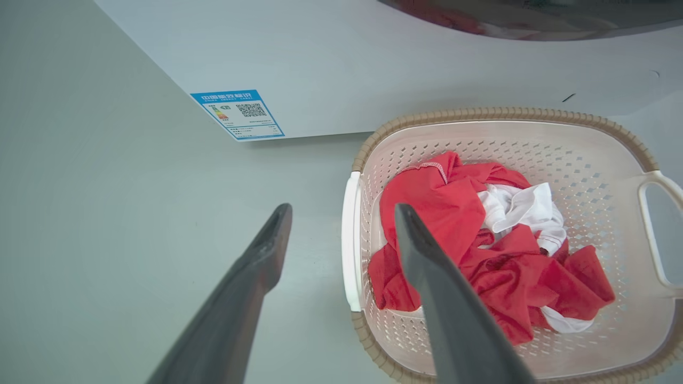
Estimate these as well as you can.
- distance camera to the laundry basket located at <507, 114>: 9.4 inches
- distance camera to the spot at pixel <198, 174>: 16.0 inches
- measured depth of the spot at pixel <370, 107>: 12.2 inches
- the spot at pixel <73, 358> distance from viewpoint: 13.6 inches
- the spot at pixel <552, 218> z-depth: 11.9 inches
